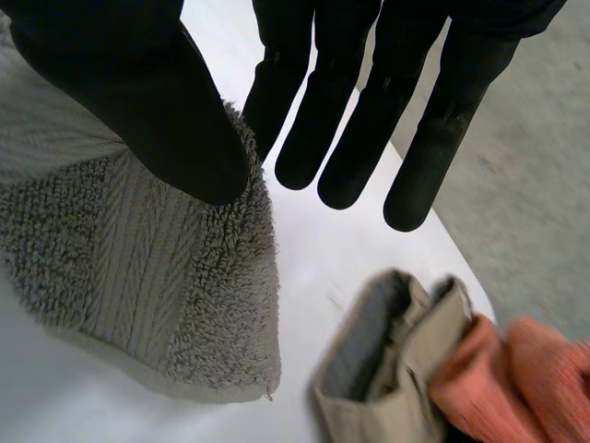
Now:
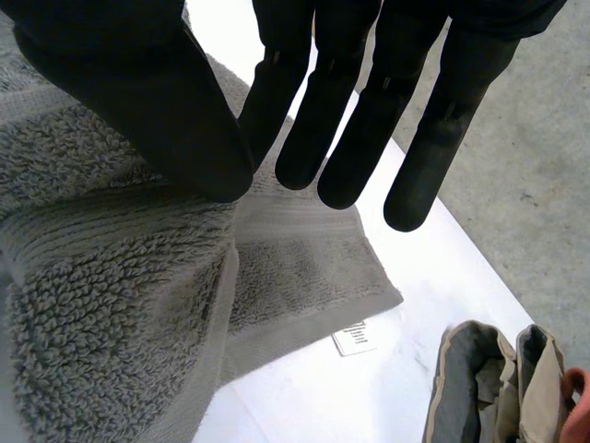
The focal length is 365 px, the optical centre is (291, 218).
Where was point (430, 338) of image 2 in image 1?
[351, 281]
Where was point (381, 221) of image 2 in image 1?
hidden
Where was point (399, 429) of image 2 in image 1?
[293, 353]
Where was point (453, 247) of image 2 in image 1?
hidden
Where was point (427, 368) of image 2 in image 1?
[339, 306]
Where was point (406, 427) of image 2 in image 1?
[301, 353]
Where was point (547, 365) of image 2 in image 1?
[450, 310]
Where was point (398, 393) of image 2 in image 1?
[301, 323]
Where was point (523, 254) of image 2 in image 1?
[476, 218]
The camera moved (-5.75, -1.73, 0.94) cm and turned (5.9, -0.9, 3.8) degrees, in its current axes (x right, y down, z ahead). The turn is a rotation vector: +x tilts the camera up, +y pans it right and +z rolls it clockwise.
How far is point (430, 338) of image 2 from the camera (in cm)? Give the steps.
Match in image 1: (351, 281)
Lens distortion: small
Without the rotation = (351, 281) rotated by (-5.9, 0.9, -3.8) degrees = (364, 316)
Disparity in x = 364 - 430 = -66 px
Pixels from centre = 364 - 291 = 73 px
Depth = (focal length * move right - pixels from centre * move ahead) / disparity = (365 * (-5.75) - 73 * 0.94) / (-66) = (-2098.75 - 68.62) / (-66) = -2167.37 / (-66) = 32.8 cm
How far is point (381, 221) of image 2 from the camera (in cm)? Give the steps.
Match in image 1: hidden, so can't triangulate
Estimated depth ~ 39.8 cm
